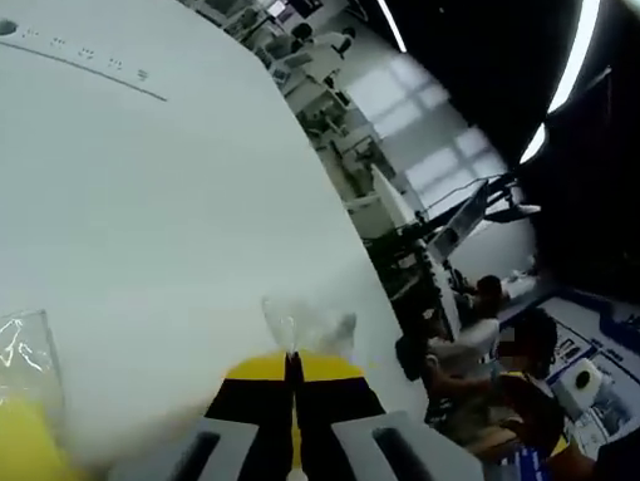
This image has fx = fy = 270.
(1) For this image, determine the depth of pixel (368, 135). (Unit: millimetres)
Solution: 4517 mm
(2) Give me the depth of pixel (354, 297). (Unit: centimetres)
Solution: 40.6 cm
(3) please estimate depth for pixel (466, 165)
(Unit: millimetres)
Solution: 3954 mm
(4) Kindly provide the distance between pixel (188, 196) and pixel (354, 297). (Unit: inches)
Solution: 11.3 in
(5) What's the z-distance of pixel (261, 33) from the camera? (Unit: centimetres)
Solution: 259.0 cm
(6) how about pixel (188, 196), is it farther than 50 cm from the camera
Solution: No
